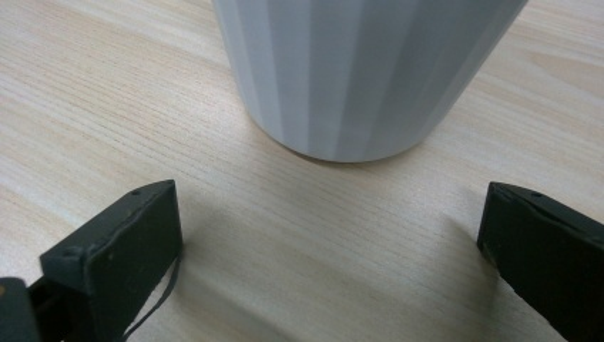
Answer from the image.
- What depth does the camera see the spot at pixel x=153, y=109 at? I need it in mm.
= 125
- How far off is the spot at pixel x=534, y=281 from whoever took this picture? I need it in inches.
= 2.7
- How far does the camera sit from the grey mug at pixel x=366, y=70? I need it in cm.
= 6.7
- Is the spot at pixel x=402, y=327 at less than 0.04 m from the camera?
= No.
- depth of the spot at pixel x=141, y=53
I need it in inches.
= 5.4
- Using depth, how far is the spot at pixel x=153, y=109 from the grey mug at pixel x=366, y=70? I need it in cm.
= 9.4
